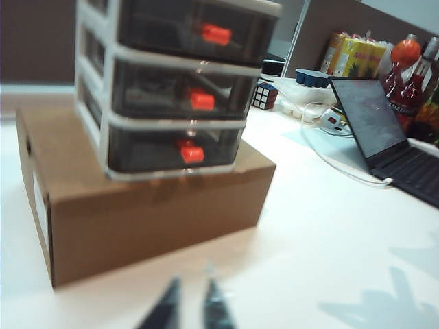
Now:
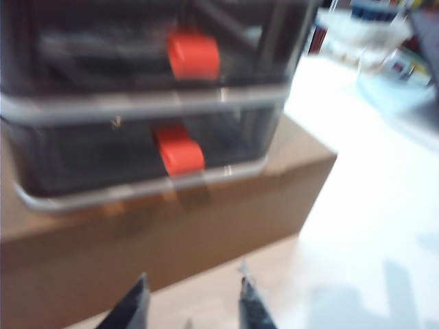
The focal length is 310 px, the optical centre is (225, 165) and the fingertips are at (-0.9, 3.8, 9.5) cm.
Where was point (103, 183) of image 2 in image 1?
[151, 168]
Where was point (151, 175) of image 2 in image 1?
[174, 166]
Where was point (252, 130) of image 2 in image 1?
[226, 145]
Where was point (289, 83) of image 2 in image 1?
[245, 120]
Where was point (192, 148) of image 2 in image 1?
[198, 150]
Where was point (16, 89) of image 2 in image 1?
[119, 109]
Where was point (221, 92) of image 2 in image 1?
[212, 121]
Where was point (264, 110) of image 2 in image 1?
[232, 134]
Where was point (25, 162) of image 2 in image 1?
[115, 150]
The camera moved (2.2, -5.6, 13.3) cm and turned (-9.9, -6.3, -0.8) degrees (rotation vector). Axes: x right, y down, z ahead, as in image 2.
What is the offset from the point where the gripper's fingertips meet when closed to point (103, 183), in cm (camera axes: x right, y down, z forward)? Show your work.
Same point in image 1: (151, 168)
Lens distortion: small
Without the rotation = (151, 168) rotated by (9.9, 6.3, 0.8) degrees = (186, 114)
Shift in x = 186 - 103 = 83 px
Pixels from centre = 186 - 225 = -39 px
Depth = (focal length * move right - pixels from centre * move ahead) / shift = (310 * 2.2 - (-39) * 13.3) / 83 = (682 - (-518.7)) / 83 = 1200.7 / 83 = 14.5 cm
Right of the camera = (x - centre x) * depth / focal length = (103 - 225) * 14.5 / 310 = -5.7 cm
Down from the camera = (y - centre y) * depth / focal length = (183 - 165) * 14.5 / 310 = 0.8 cm
From the fingertips = (right, down, depth) - fingertips = (-5.7, 0.8, 14.5) - (-0.9, 3.8, 9.5) = (-4.8, -3.0, 5.0) cm
Between the fingers? no
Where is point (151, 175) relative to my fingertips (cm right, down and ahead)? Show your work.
Same point in image 1: (174, 166)
Lens distortion: small
Without the rotation = (174, 166) rotated by (9.9, 6.3, 0.8) degrees = (208, 112)
Shift in y = 112 - 175 = -63 px
Pixels from centre = 112 - 165 = -53 px
Depth = (focal length * move down - pixels from centre * move ahead) / shift = (310 * (-5.6) - (-53) * 13.3) / (-63) = (-1736 - (-704.9)) / (-63) = -1031.1 / (-63) = 16.4 cm
Right of the camera = (x - centre x) * depth / focal length = (151 - 225) * 16.4 / 310 = -3.9 cm
Down from the camera = (y - centre y) * depth / focal length = (175 - 165) * 16.4 / 310 = 0.5 cm
From the fingertips = (right, down, depth) - fingertips = (-3.9, 0.5, 16.4) - (-0.9, 3.8, 9.5) = (-3.0, -3.3, 6.9) cm
Between the fingers? no
